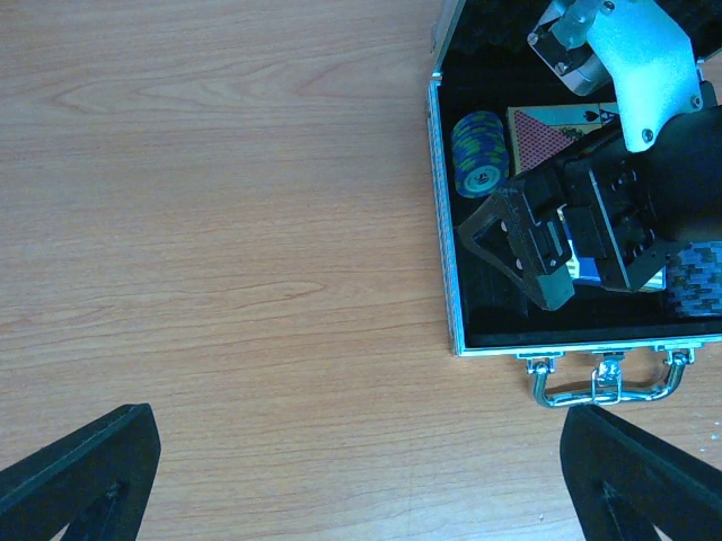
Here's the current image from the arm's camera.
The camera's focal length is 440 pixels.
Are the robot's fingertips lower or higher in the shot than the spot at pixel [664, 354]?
Lower
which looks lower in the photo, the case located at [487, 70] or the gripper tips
The gripper tips
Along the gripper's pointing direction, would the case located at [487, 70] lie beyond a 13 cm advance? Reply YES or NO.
YES
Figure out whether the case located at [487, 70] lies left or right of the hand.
Right
